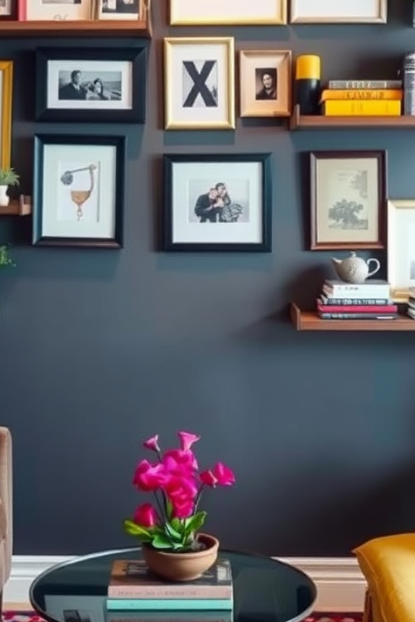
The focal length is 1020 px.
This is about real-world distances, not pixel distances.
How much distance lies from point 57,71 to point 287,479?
1656 mm

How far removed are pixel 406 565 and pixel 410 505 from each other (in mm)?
866

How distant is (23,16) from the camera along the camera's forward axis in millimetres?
3475

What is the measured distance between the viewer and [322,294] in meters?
3.56

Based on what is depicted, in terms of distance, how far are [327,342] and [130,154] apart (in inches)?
38.0

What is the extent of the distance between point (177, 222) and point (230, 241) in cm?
20

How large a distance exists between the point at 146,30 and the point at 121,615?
191 centimetres

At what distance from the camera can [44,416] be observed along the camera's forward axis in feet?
12.1

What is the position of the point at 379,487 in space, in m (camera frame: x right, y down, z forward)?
(0.61, 0.63, 3.71)

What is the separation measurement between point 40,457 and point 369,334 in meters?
1.25

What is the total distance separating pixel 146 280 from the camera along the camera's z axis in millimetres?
3628

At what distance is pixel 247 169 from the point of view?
358 cm

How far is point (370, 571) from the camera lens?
300cm

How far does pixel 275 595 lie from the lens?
256cm

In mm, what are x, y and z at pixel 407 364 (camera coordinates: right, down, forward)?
(705, 187, 3661)

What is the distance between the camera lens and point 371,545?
309cm

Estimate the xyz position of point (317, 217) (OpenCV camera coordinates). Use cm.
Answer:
(38, -33, 359)

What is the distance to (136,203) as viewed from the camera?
142 inches
